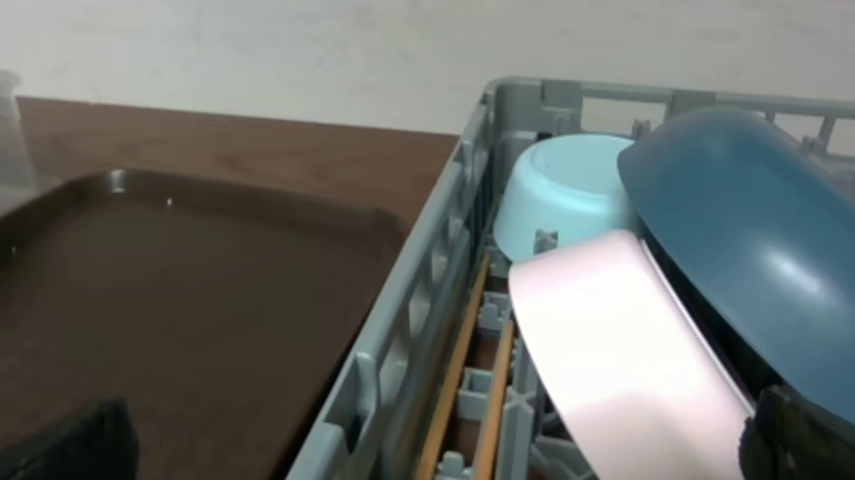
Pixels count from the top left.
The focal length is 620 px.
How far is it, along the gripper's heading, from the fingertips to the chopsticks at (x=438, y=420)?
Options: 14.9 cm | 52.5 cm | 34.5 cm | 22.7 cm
14.9 cm
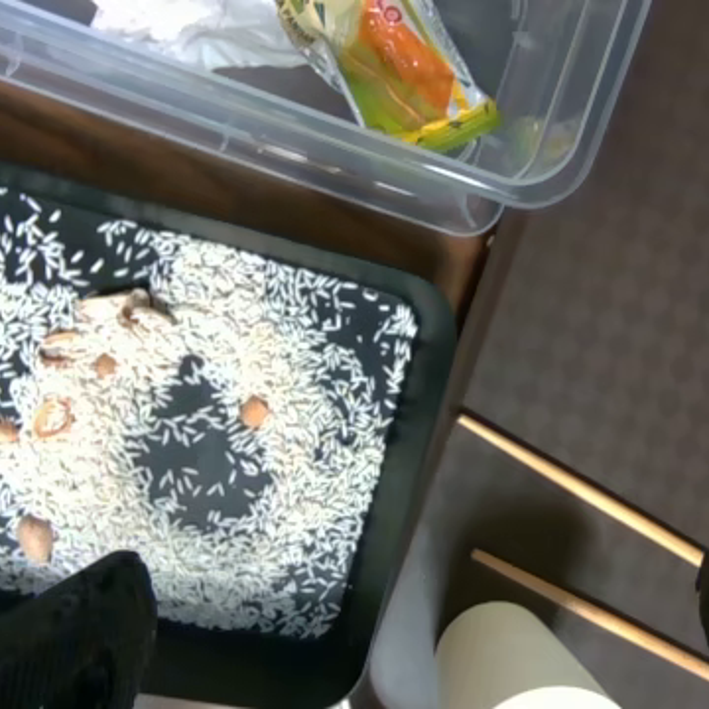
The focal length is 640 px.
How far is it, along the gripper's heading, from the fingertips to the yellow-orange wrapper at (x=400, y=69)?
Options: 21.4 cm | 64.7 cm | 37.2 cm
21.4 cm
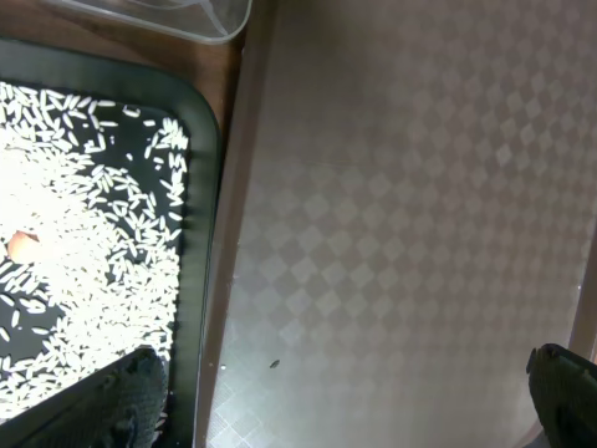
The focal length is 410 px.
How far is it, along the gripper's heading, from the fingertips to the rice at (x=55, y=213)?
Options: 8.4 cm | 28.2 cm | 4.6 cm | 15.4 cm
8.4 cm
